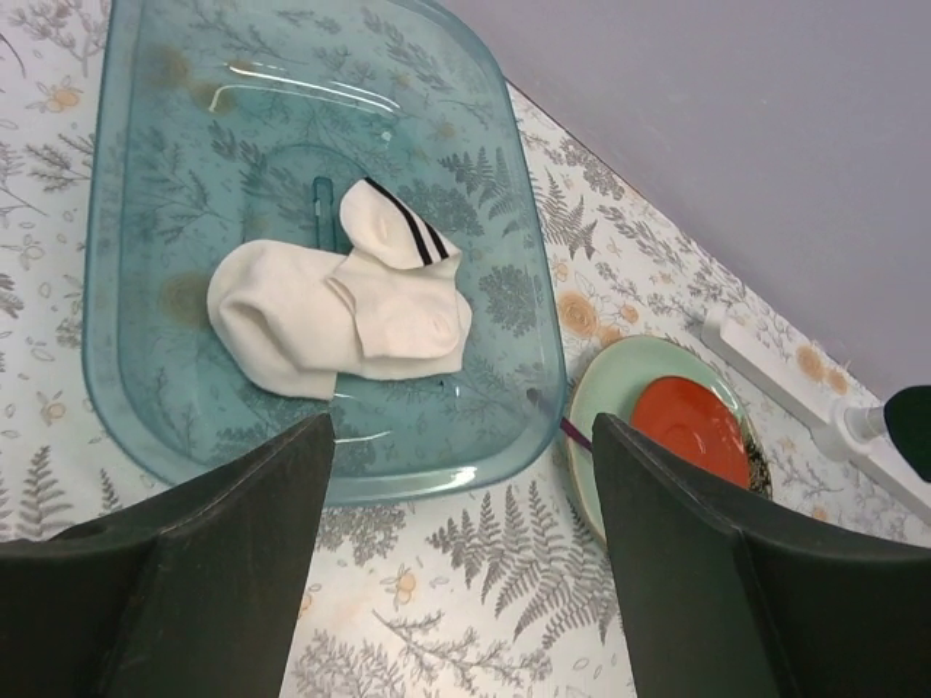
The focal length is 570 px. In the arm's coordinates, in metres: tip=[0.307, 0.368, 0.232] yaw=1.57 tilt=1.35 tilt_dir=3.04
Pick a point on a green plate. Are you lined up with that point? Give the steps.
Green plate: pixel (618, 374)
Spot straight below the gripper: (315, 538)
Offset right in the picture ≈ 0.215 m
Offset up in the picture ≈ 0.135 m
Picture right, in the arm's axes = (cos(yaw), sin(yaw)) = (cos(1.57), sin(1.57)) = (0.001, 1.000)
Picture up, in the arm's axes = (-sin(yaw), cos(yaw)) = (-1.000, 0.001)
Move = offset right × picture right + offset up × picture up = 0.215 × (0.001, 1.000) + 0.135 × (-1.000, 0.001) = (-0.135, 0.215) m
Goal = tip + move = (0.307, 0.368) + (-0.135, 0.215) = (0.172, 0.583) m
Distance to move = √((-0.135)² + 0.215²) = 0.254 m
Lined up (within 0.02 m)? 0.254 ≥ 0.02, so no
